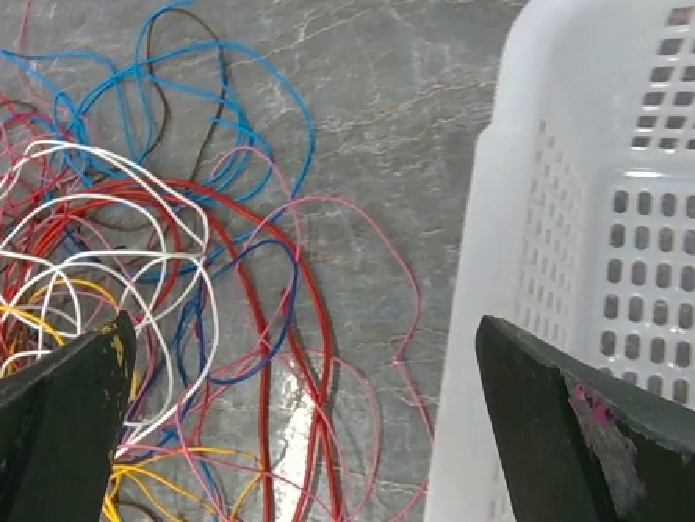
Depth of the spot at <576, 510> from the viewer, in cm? ~9.9 centimetres
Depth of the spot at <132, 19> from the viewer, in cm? ~38.2 centimetres
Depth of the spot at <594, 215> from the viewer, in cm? ~27.6 centimetres
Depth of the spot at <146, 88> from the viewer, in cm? ~36.7 centimetres
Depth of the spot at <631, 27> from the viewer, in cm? ~20.6 centimetres
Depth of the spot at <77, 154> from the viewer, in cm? ~36.8 centimetres
